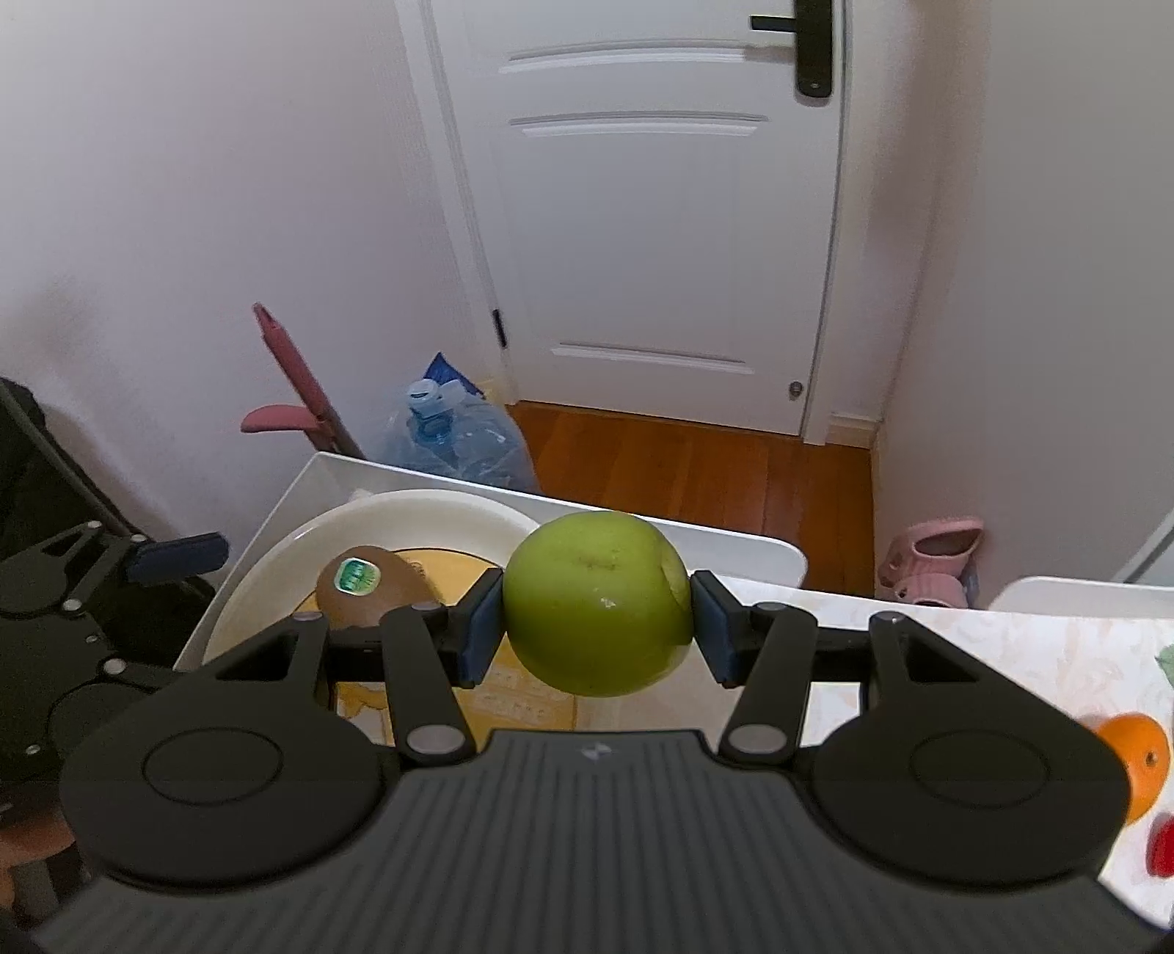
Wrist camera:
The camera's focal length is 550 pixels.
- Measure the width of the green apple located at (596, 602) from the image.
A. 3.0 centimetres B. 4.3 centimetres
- B. 4.3 centimetres
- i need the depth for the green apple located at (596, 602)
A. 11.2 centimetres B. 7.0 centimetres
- A. 11.2 centimetres
